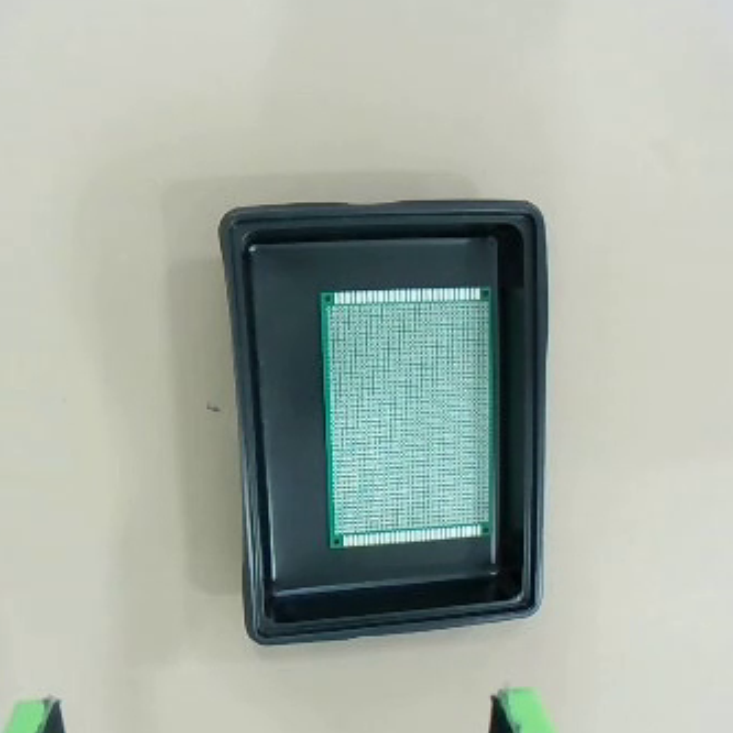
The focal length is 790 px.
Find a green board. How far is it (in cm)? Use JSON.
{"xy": [406, 353], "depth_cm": 35.3}
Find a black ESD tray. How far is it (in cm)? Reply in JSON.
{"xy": [309, 591], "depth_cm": 37.5}
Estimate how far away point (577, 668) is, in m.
0.404
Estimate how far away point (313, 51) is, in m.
0.320
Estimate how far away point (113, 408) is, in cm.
35.1
